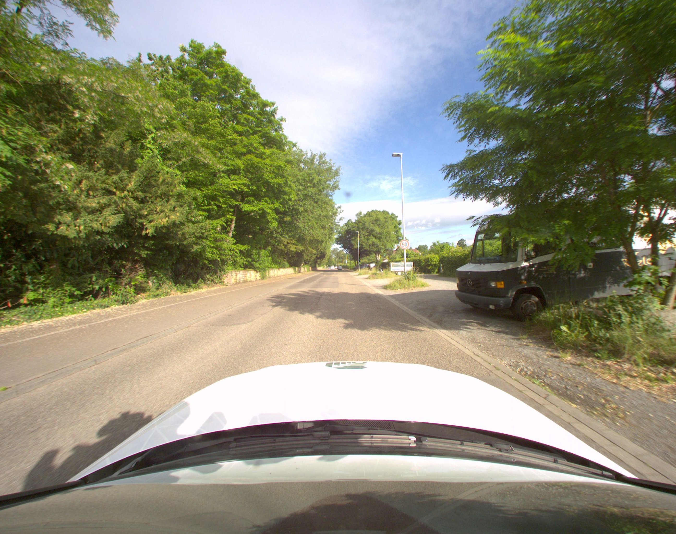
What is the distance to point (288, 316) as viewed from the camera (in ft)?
22.1

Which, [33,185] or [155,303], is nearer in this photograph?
[33,185]

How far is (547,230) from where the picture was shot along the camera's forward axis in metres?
4.12

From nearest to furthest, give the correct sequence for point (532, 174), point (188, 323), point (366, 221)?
point (532, 174) → point (188, 323) → point (366, 221)

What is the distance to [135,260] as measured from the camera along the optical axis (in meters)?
11.3

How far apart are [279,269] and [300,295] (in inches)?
1066

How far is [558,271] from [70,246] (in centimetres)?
1641

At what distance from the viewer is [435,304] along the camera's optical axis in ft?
26.9

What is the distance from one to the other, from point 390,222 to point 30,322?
2122 inches

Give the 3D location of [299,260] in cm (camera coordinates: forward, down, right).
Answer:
(5769, -120, -987)

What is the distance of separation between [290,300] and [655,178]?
9.37 meters

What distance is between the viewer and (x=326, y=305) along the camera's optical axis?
27.8 feet

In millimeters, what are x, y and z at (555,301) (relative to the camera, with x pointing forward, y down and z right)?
(4893, 679, 4119)

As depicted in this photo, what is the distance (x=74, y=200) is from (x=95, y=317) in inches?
140

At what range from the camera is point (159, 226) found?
32.7 feet

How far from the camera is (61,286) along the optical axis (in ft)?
27.0

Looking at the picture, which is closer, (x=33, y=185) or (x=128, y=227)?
(x=33, y=185)

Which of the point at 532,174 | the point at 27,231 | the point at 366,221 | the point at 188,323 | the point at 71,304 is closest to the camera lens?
the point at 532,174

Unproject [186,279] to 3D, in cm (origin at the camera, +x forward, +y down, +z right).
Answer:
(1539, 86, -948)

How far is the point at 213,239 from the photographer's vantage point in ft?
55.9

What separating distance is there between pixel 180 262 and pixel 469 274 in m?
18.4

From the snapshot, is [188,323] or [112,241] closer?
[188,323]

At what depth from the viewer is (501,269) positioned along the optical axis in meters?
5.75
